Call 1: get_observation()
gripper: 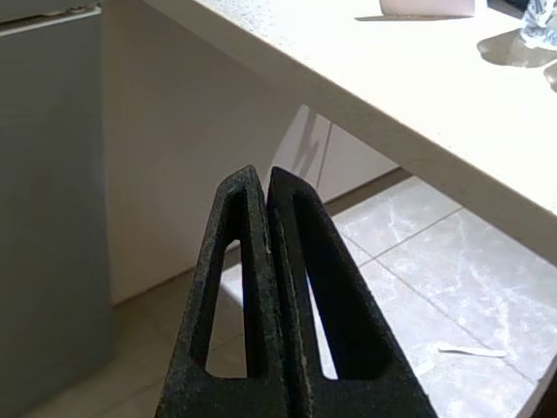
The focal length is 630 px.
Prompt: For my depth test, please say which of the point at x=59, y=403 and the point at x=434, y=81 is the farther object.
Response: point at x=59, y=403

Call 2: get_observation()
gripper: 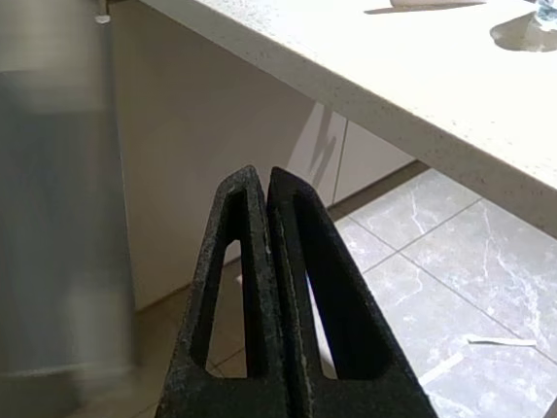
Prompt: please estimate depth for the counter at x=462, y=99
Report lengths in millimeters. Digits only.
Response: 575

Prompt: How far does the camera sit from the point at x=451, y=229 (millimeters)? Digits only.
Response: 1658

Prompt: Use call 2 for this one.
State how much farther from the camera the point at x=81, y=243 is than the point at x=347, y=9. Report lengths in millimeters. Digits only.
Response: 244

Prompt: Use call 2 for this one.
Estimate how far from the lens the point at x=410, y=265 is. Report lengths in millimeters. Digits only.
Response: 1554

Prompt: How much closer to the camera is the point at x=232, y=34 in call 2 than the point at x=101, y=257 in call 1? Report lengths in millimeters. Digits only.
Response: 354

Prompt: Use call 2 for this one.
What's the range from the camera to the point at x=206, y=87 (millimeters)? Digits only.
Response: 1086

